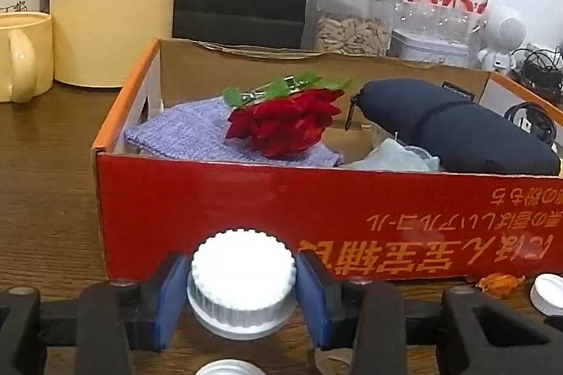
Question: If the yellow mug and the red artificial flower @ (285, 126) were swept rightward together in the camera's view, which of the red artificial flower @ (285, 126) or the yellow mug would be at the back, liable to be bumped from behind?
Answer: the yellow mug

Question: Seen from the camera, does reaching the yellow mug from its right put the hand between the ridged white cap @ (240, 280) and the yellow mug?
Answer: yes

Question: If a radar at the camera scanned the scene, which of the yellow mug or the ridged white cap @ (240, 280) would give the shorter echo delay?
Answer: the ridged white cap

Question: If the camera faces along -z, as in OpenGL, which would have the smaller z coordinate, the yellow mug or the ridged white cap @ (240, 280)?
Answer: the yellow mug

